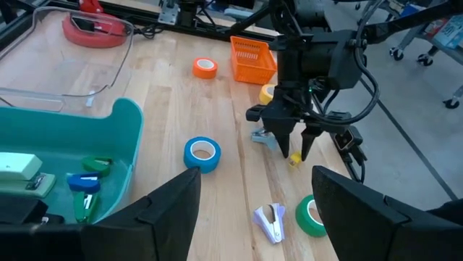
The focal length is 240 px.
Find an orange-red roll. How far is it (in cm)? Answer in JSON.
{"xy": [205, 68], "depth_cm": 56.8}
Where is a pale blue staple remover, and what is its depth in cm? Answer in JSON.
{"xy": [264, 138], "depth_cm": 46.1}
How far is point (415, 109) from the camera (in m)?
2.50
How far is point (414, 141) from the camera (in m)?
2.08
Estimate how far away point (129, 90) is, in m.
0.48
